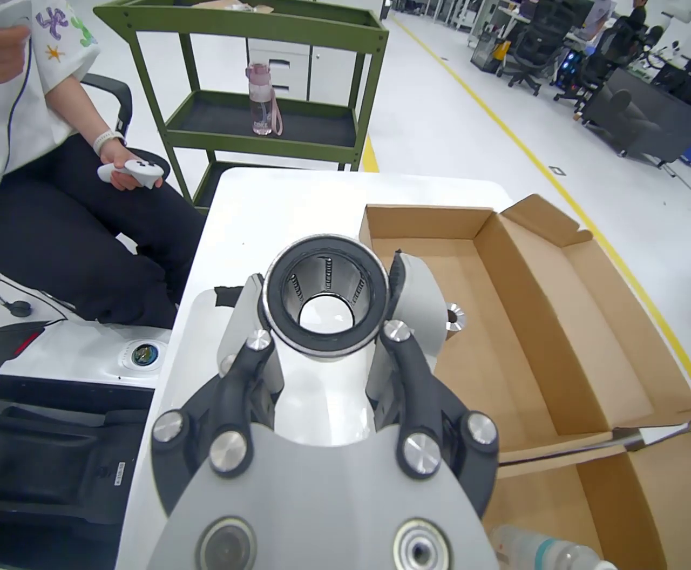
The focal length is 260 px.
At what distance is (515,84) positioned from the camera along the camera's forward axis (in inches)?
117.58

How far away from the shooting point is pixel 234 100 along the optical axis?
3.285ft

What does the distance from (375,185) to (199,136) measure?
64.5cm

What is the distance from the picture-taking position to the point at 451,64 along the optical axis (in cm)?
308.9

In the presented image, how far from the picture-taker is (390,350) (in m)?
0.084

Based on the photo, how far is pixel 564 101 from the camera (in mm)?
2880

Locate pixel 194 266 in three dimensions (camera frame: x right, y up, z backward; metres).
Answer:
(-0.209, 0.006, -0.372)

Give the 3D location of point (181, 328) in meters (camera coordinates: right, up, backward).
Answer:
(-0.194, -0.072, -0.315)

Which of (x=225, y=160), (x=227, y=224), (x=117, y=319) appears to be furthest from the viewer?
(x=225, y=160)

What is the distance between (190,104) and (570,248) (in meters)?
1.253

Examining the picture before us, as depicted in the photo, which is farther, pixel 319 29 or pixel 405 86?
pixel 405 86

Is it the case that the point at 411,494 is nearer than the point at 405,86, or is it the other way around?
the point at 411,494

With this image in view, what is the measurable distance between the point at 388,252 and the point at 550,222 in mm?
282

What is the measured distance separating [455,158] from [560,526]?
189.5cm

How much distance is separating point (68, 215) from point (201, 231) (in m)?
0.239

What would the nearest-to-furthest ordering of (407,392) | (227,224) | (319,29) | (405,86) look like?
(407,392) → (227,224) → (319,29) → (405,86)

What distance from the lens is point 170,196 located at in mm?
567

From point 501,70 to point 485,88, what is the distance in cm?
76.0

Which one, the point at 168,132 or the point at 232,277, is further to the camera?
the point at 168,132

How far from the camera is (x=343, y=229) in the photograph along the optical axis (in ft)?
1.440

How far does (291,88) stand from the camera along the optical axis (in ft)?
5.241

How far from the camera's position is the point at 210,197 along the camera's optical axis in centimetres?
103.9

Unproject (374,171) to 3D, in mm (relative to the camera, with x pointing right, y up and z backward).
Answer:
(221, 598, -1538)
